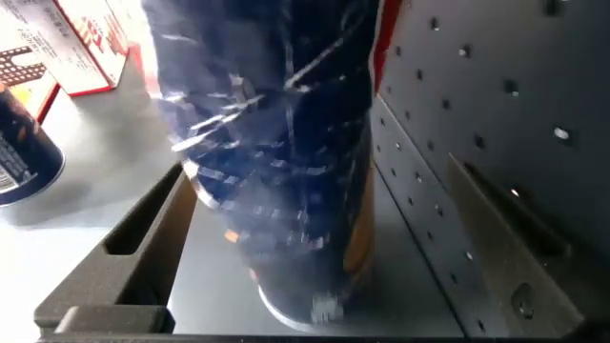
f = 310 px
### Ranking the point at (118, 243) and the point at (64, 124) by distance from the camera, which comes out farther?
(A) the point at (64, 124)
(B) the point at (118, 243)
A

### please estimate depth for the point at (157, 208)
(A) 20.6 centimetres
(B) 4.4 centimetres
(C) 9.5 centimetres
C

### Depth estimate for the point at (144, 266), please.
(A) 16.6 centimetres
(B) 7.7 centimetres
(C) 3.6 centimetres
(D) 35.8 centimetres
B

